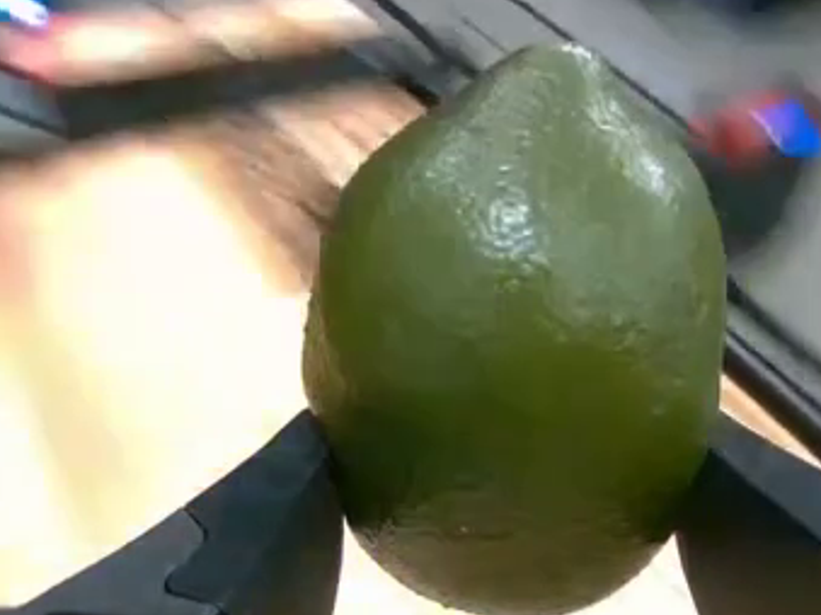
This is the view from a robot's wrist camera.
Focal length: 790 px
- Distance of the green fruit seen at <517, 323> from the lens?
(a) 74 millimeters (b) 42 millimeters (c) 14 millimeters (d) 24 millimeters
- (a)
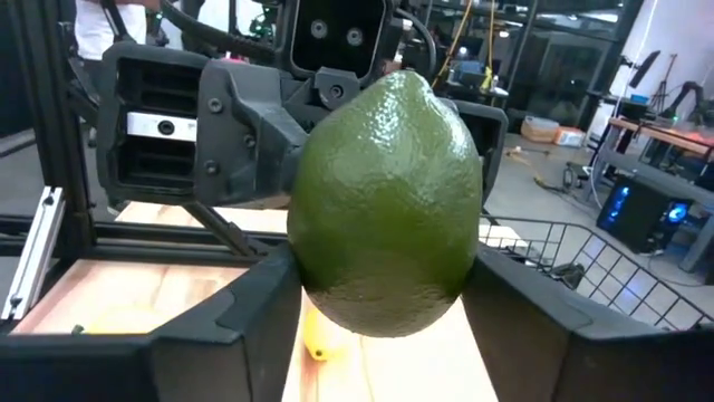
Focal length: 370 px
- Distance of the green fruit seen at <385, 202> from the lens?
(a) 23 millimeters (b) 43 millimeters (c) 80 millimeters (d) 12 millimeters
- (c)
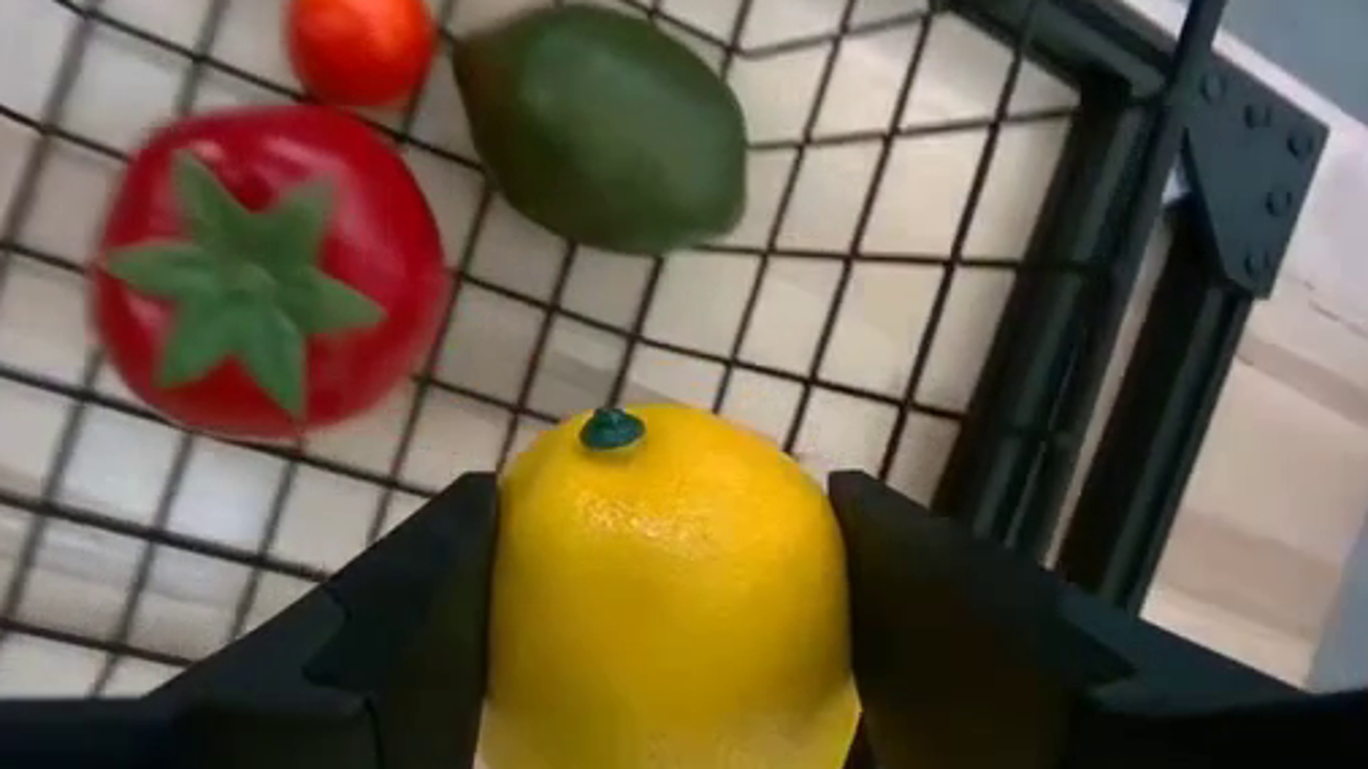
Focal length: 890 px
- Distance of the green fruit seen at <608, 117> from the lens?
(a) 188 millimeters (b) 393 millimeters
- (a)
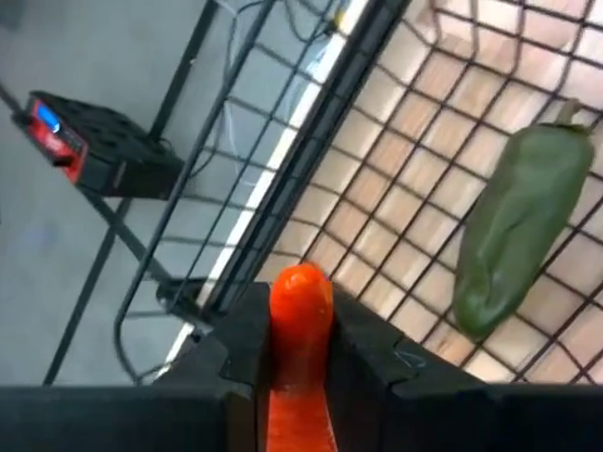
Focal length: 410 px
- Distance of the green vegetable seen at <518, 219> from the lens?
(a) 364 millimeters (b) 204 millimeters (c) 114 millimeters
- (b)
